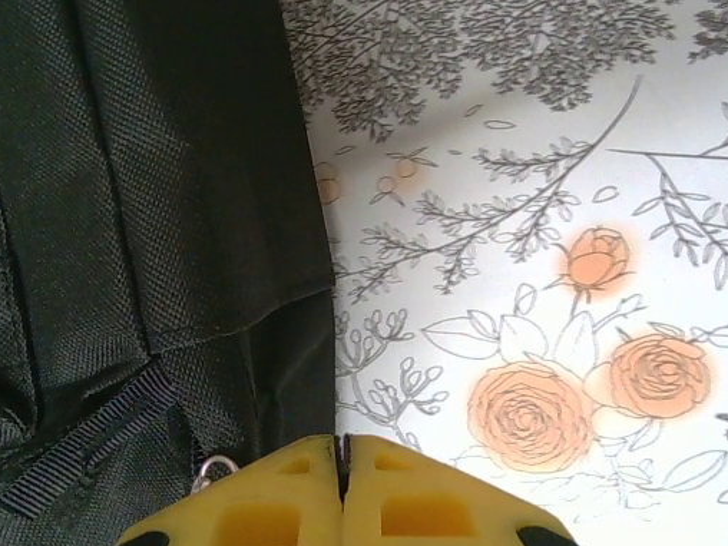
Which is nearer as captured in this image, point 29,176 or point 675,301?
point 29,176

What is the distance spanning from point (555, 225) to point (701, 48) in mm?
64

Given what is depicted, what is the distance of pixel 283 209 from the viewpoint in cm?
15.7

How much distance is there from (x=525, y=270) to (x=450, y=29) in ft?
0.270

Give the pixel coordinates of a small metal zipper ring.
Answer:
(212, 472)

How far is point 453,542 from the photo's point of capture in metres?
0.062

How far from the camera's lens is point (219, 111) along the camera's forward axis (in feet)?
0.428

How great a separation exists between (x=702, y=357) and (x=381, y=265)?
10.2cm

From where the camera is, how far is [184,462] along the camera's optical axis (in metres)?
0.121

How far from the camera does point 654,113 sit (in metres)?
0.167

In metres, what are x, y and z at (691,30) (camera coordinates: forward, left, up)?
(0.161, -0.094, 0.069)

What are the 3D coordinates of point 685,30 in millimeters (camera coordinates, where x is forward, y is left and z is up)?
(162, -92, 70)

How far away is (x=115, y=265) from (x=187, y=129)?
0.032m

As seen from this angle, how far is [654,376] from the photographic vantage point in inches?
6.93

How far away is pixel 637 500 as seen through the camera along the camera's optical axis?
182 millimetres

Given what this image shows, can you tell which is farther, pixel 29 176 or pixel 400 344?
pixel 400 344

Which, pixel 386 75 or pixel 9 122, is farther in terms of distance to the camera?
pixel 386 75

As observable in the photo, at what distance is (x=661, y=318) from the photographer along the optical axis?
17.3 cm
